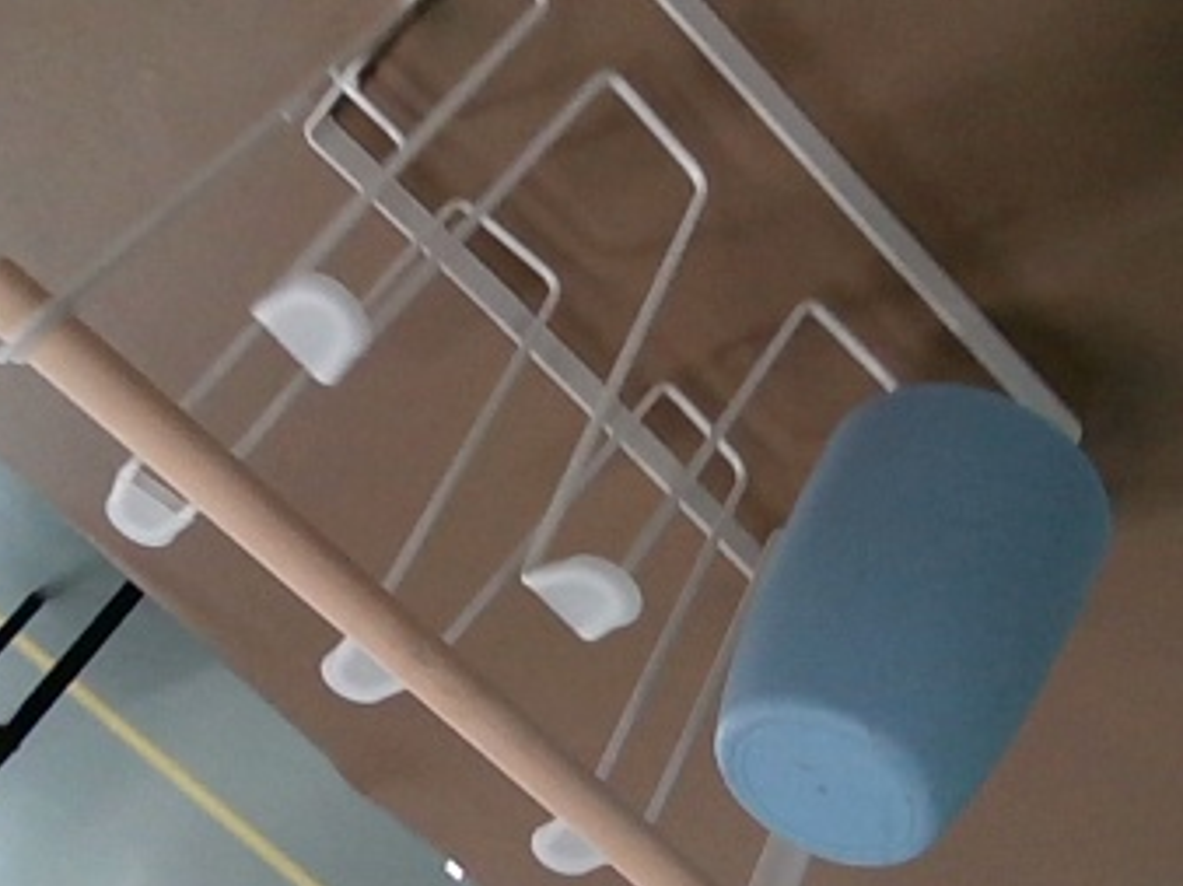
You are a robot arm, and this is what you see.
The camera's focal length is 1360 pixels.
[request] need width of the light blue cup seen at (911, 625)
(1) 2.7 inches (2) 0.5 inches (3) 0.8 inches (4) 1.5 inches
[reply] 1
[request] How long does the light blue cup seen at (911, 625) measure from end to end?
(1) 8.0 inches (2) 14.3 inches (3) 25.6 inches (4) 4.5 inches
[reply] 4
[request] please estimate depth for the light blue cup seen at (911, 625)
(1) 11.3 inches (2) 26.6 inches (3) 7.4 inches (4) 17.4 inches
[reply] 1
